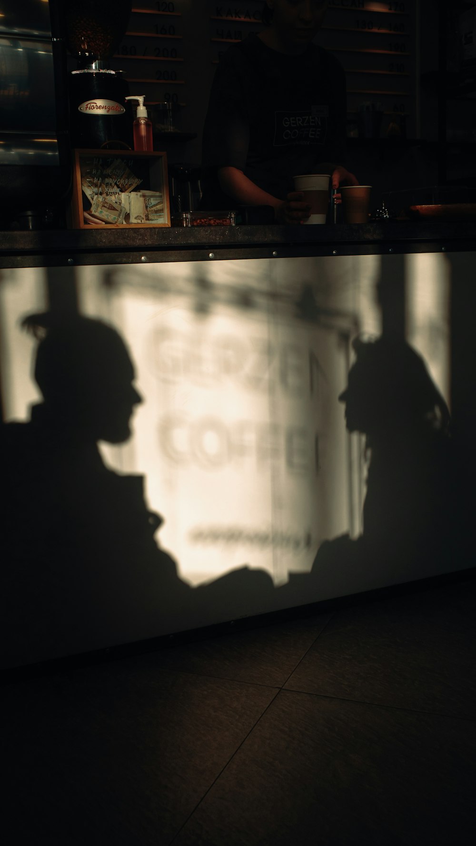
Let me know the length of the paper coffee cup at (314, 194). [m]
My estimate is 0.116 metres.
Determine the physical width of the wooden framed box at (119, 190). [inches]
About 8.2 inches.
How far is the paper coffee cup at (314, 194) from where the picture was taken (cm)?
Its depth is about 262.9 centimetres.
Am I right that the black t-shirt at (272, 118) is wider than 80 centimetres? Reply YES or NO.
NO
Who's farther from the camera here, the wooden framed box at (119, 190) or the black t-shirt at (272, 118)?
The black t-shirt sits farther back.
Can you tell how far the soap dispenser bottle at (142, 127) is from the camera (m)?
The camera is 2.543 metres from the soap dispenser bottle at (142, 127).
